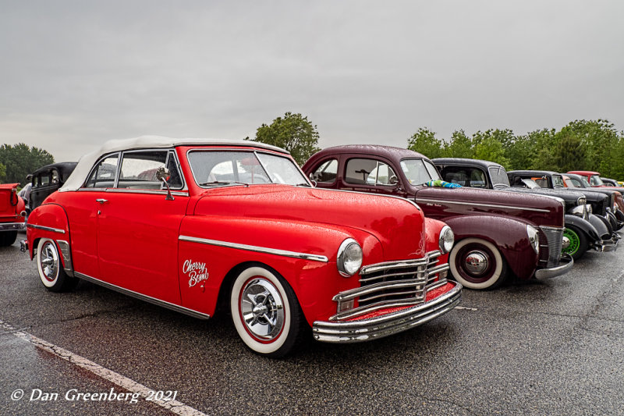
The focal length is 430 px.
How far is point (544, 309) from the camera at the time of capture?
188 inches

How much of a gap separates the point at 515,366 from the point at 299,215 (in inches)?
77.1

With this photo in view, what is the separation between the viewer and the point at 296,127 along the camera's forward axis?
50.6 metres

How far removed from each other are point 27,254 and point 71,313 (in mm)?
4751

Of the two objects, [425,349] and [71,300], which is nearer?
[425,349]

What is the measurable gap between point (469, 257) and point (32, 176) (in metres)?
11.0

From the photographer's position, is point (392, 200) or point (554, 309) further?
point (554, 309)

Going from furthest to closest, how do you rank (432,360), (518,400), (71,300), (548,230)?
1. (548,230)
2. (71,300)
3. (432,360)
4. (518,400)

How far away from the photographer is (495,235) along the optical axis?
5.49 meters

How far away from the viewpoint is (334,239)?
2.90 metres

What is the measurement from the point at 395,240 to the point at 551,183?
9947 mm

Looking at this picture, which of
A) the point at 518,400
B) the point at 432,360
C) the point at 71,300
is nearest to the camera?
the point at 518,400

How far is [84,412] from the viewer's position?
250cm

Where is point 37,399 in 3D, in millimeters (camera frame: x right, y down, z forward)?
(-1667, 1162, 2633)

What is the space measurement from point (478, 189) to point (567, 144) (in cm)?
5651

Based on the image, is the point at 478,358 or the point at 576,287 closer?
the point at 478,358

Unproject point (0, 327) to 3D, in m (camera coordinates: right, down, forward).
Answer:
(-2.79, 1.07, 3.88)

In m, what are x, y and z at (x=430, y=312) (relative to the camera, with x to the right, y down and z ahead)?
(0.91, 0.80, 3.30)

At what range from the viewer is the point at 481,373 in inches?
121

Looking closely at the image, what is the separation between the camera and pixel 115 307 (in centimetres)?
453

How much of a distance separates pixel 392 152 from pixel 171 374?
191 inches

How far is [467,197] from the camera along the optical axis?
6.27 meters

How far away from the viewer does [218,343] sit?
354 cm
